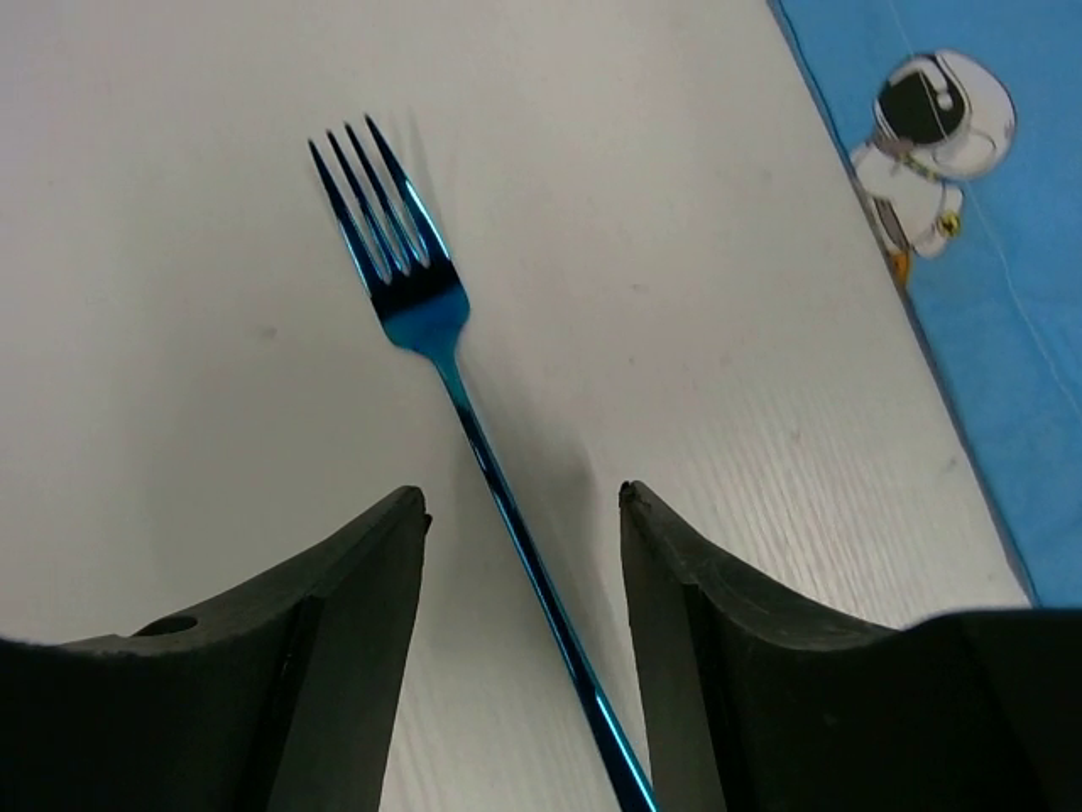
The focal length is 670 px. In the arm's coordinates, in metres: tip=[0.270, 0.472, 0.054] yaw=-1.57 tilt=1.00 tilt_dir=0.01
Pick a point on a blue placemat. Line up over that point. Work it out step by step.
Blue placemat: at (949, 100)
Where the gripper would land: (525, 497)
Gap right in the picture ≈ 0.114 m
Gap up in the picture ≈ 0.103 m
Picture right, in the arm's axes = (cos(yaw), sin(yaw)) = (cos(-1.57), sin(-1.57)) = (0.001, -1.000)
Picture up, in the arm's axes = (-sin(yaw), cos(yaw)) = (1.000, 0.001)
Move = gap right · picture right + gap up · picture up = 0.114 · (0.001, -1.000) + 0.103 · (1.000, 0.001) = (0.103, -0.114) m
New position = tip + move = (0.270, 0.472) + (0.103, -0.114) = (0.373, 0.358) m
Length of the move = √(0.103² + (-0.114)²) = 0.154 m
Lined up already (within 0.02 m)? 0.154 ≥ 0.02, so no
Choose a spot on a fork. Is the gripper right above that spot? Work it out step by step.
Fork: at (399, 252)
Where the gripper would land: (525, 497)
Gap right in the picture ≈ -0.033 m
Gap up in the picture ≈ 0.064 m
Picture right, in the arm's axes = (cos(yaw), sin(yaw)) = (cos(-1.57), sin(-1.57)) = (0.001, -1.000)
Picture up, in the arm's axes = (-sin(yaw), cos(yaw)) = (1.000, 0.001)
Move = gap right · picture right + gap up · picture up = -0.033 · (0.001, -1.000) + 0.064 · (1.000, 0.001) = (0.064, 0.033) m
New position = tip + move = (0.270, 0.472) + (0.064, 0.033) = (0.334, 0.505) m
Length of the move = √(0.064² + 0.033²) = 0.072 m
Lined up (within 0.02 m)? 0.072 ≥ 0.02, so no
